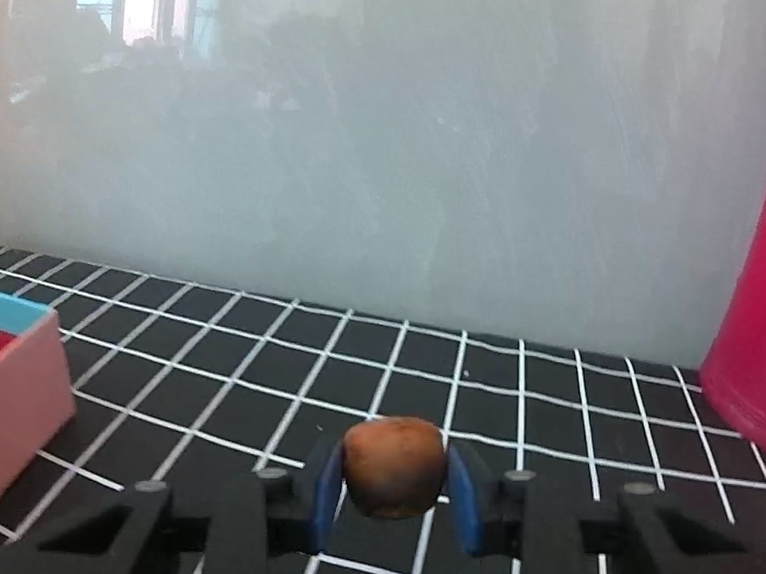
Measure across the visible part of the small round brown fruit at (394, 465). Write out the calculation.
True size ≈ 2.3 cm
Edge pixels: (394, 418), (394, 518)
Size in the image = 518 − 418 = 100 px
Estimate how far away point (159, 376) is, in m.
0.281
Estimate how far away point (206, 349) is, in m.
0.311
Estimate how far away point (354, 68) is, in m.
0.337
